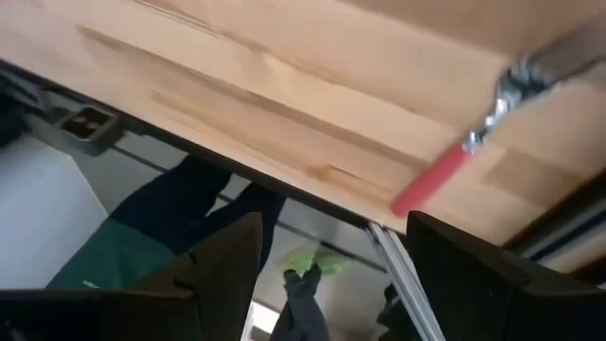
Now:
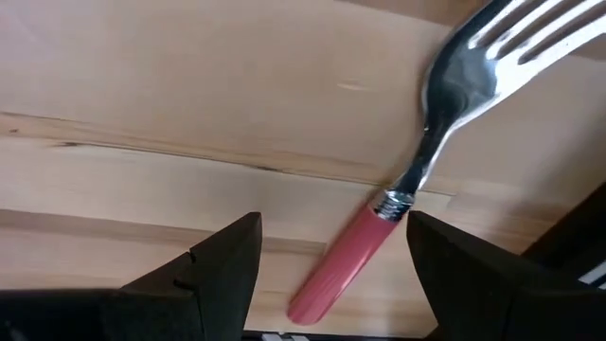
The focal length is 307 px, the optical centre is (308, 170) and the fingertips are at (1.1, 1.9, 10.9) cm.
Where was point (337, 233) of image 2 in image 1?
[437, 157]
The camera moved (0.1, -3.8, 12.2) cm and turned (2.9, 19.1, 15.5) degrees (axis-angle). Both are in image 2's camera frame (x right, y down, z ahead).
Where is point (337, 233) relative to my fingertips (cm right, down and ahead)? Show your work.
In image 1: (437, 157)
Lens distortion: small
With the camera's turn undone = (437, 157) rotated by (-2.9, -19.1, -15.5) degrees = (323, 155)
Shift in y = 155 − 233 = -78 px
Pixels from centre = 155 − 170 = -15 px
Depth = (focal length × move down − pixels from centre × move ahead) ÷ shift = (307 × (-3.8) − (-15) × 12.2) ÷ (-78) = (-1166.6 − (-183)) ÷ (-78) = -983.6 ÷ (-78) = 12.6 cm
Right of the camera = (x − centre x) × depth ÷ focal length = (337 − 308) × 12.6 ÷ 307 = 1.2 cm
Down from the camera = (y − centre y) × depth ÷ focal length = (233 − 170) × 12.6 ÷ 307 = 2.6 cm
From the fingertips = (right, down, depth) − fingertips = (1.2, 2.6, 12.6) − (1.1, 1.9, 10.9) = (0.1, 0.7, 1.7) cm
If I closed now, would that point be between the fingertips? maybe
